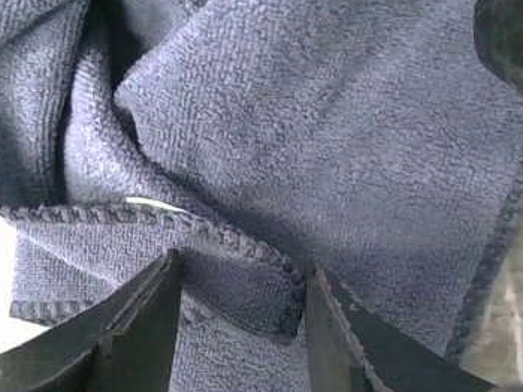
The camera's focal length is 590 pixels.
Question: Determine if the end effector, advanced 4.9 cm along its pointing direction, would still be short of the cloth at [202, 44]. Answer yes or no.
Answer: no

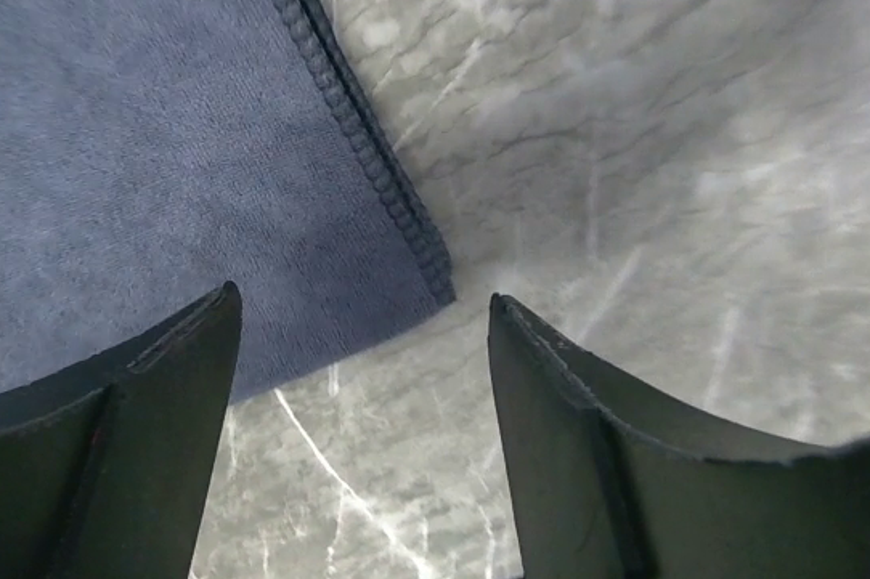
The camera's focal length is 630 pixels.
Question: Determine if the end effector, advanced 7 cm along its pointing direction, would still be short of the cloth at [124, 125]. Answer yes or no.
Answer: no

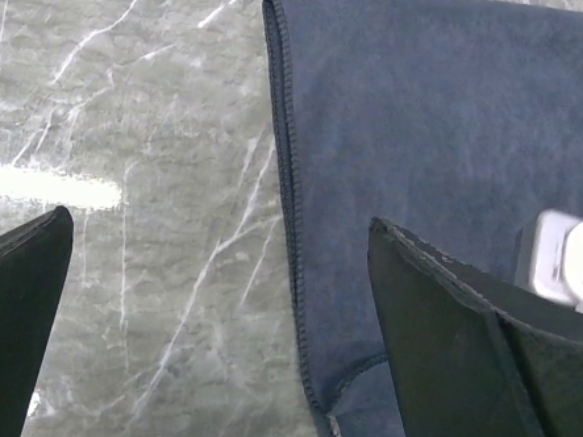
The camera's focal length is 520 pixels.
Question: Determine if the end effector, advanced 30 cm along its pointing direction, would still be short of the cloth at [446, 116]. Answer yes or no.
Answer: no

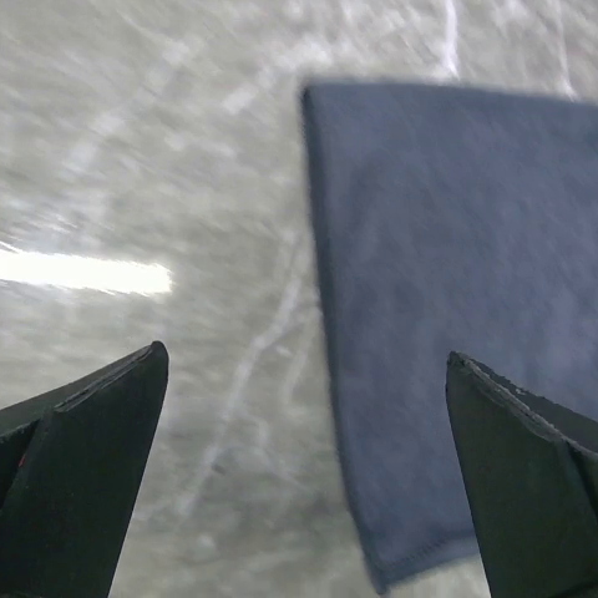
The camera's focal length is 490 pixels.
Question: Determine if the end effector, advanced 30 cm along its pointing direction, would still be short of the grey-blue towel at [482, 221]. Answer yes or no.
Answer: no

